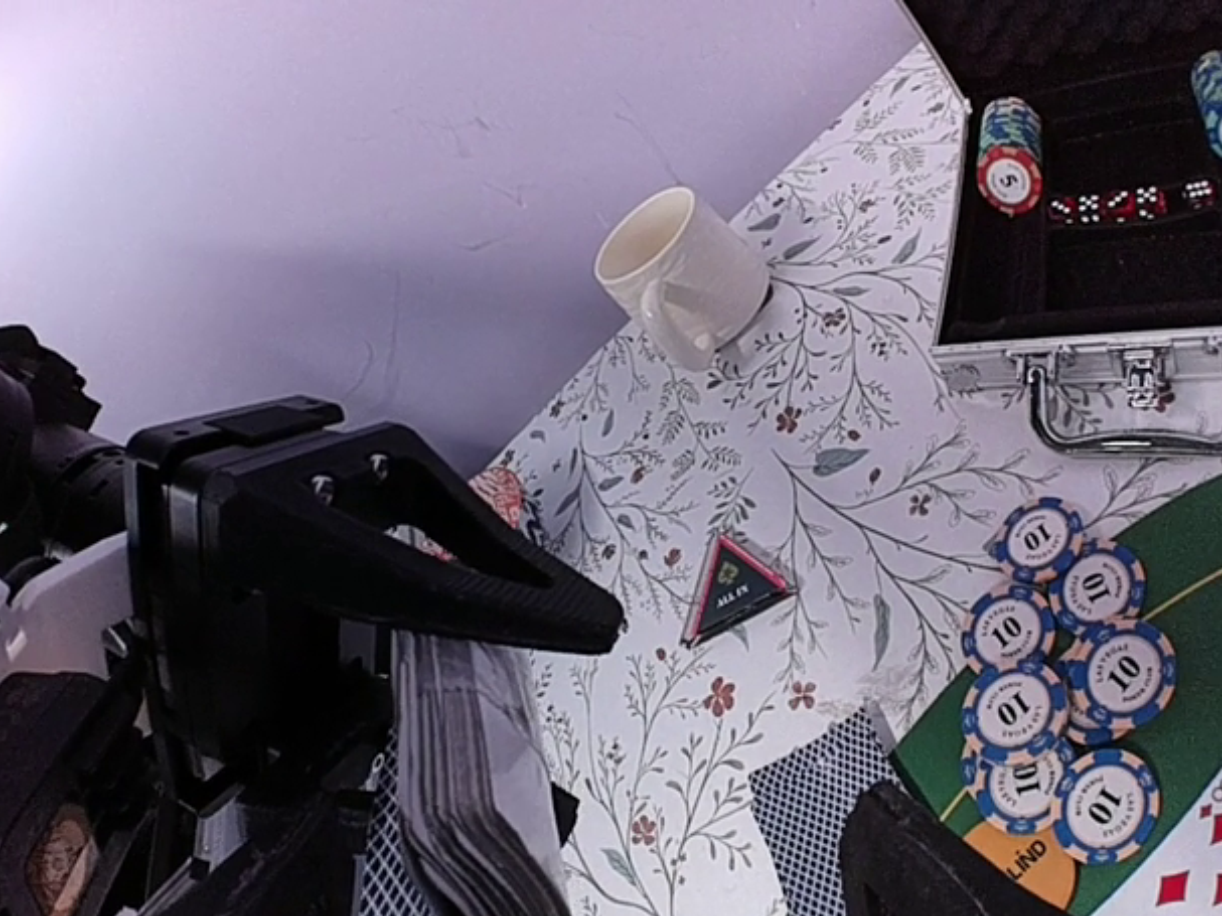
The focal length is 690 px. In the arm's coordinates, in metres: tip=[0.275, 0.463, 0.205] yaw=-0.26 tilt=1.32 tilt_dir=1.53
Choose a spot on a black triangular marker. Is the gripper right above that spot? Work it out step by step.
Black triangular marker: pixel (737, 584)
Going straight down, the gripper lands at: (596, 830)
Offset right in the image ≈ -0.063 m (as if seen from straight overhead; perspective puts the point's pixel right of the landing spot)
Offset up in the image ≈ 0.179 m
Image right, in the arm's axes = (cos(yaw), sin(yaw)) = (cos(-0.26), sin(-0.26)) = (0.966, -0.257)
Image up, in the arm's axes = (-sin(yaw), cos(yaw)) = (0.257, 0.966)
Move = offset right · image right + offset up · image up = -0.063 · (0.966, -0.257) + 0.179 · (0.257, 0.966) = (-0.015, 0.189) m
Target = tip + move = (0.275, 0.463) + (-0.015, 0.189) = (0.260, 0.652) m
Length of the move = √((-0.015)² + 0.189²) = 0.190 m
Lined up (within 0.02 m)? 0.190 ≥ 0.02, so no
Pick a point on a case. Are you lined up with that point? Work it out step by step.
Case: pixel (1122, 119)
Going straight down, the gripper lands at: (596, 830)
Offset right in the image ≈ 0.267 m
Offset up in the image ≈ 0.300 m
Image right, in the arm's axes = (cos(yaw), sin(yaw)) = (cos(-0.26), sin(-0.26)) = (0.966, -0.257)
Image up, in the arm's axes = (-sin(yaw), cos(yaw)) = (0.257, 0.966)
Move = offset right · image right + offset up · image up = 0.267 · (0.966, -0.257) + 0.300 · (0.257, 0.966) = (0.335, 0.221) m
Target = tip + move = (0.275, 0.463) + (0.335, 0.221) = (0.610, 0.684) m
Length of the move = √(0.335² + 0.221²) = 0.401 m
Lined up (within 0.02 m)? 0.401 ≥ 0.02, so no
